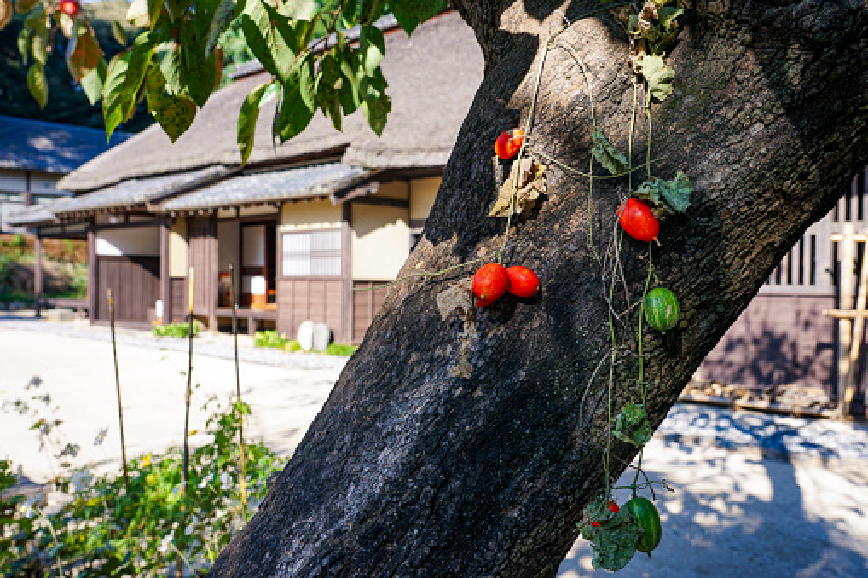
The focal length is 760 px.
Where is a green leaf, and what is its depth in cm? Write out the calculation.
Pixel: (125, 82)
Edges: (106, 132), (145, 33)
Span in pixels = sqrt((145 - 106)**2 + (132 - 33)**2) = 106 px
True span ~ 11.2 cm
Distance from the camera = focal length * true span / span in pixels = 760 * 11.2 / 106 = 80.3 cm
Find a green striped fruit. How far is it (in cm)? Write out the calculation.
Pixel: (645, 524)
Edges: (640, 498), (650, 554)
Span in pixels = sqrt((650 - 640)**2 + (554 - 498)**2) = 57 px
True span ~ 5.5 cm
Distance from the camera = focal length * true span / span in pixels = 760 * 5.5 / 57 = 73.3 cm
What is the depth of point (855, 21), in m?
0.73
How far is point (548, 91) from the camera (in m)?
0.77
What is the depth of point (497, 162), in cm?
77.0
